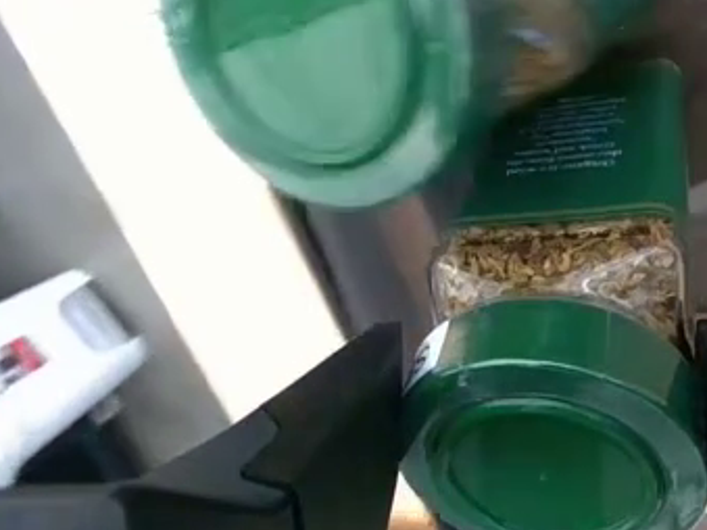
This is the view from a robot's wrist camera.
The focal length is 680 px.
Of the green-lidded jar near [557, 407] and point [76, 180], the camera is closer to the green-lidded jar near [557, 407].
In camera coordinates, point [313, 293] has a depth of 269 mm.
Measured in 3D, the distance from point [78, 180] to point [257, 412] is 1876 mm.
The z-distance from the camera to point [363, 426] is 82 mm.
